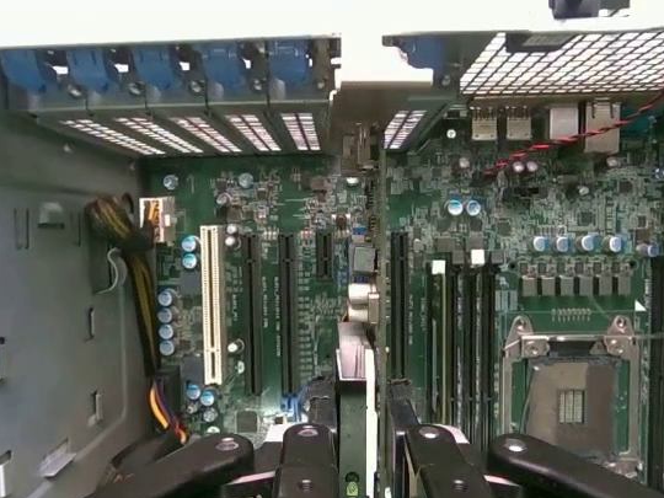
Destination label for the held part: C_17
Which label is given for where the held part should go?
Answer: The held part should go to C_17.
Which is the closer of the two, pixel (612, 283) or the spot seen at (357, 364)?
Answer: the spot seen at (357, 364)
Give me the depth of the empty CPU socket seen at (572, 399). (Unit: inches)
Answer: Depth: 10.6 inches.
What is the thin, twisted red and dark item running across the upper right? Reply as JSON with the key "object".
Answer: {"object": "wire"}
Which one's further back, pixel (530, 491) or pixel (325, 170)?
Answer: Pixel (325, 170) is further.
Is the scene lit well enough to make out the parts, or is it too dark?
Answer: Lit well enough
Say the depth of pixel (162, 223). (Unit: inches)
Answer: Roughly 9.7 inches from the viewpoint.
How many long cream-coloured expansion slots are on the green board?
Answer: Just one
